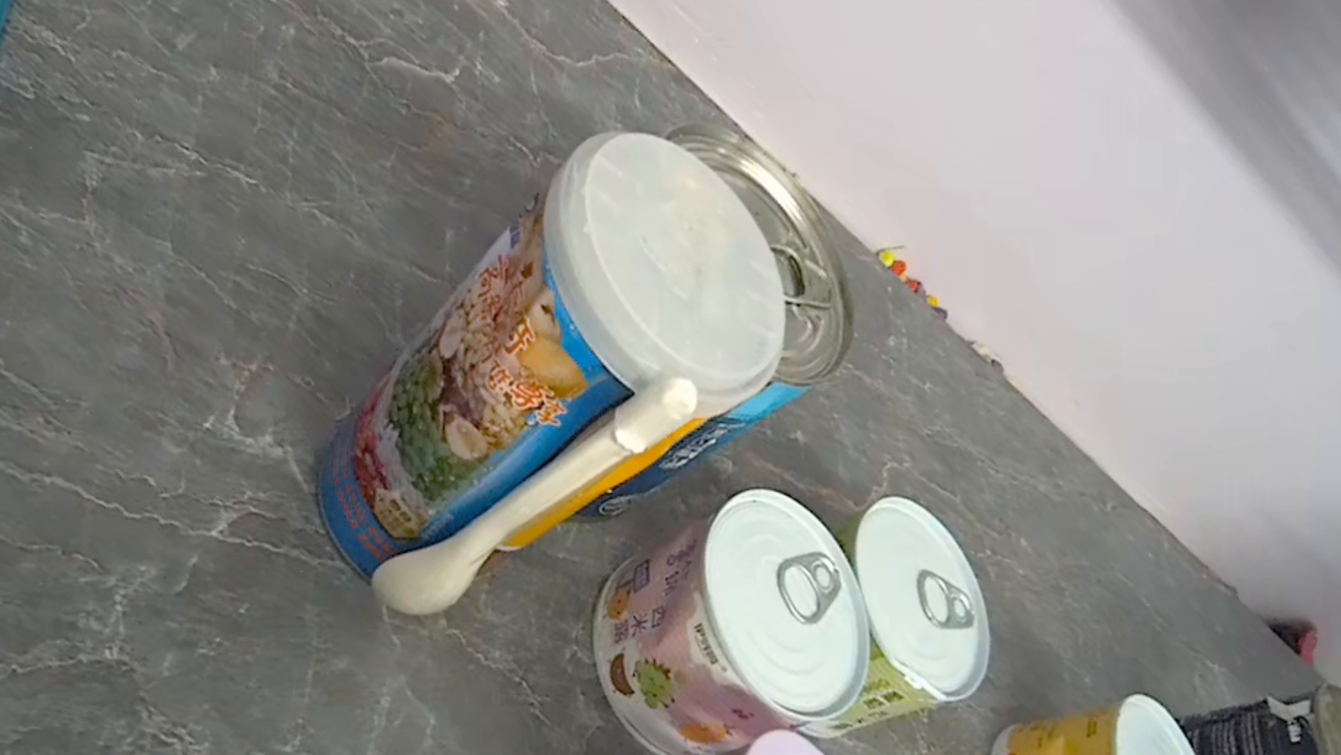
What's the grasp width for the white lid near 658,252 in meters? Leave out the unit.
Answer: 0.06
